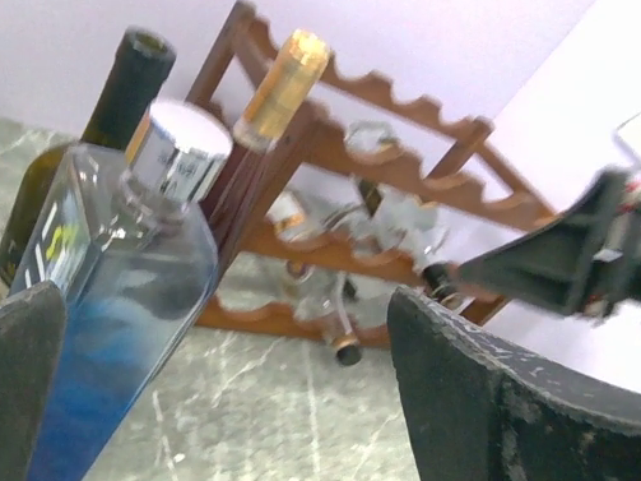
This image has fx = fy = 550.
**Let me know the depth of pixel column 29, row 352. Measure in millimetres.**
Around 117 mm.

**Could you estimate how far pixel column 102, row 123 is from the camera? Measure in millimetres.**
Around 290 mm.

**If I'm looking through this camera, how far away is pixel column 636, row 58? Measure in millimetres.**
Around 872 mm.

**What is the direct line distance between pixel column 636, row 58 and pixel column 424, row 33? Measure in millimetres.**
Around 319 mm.

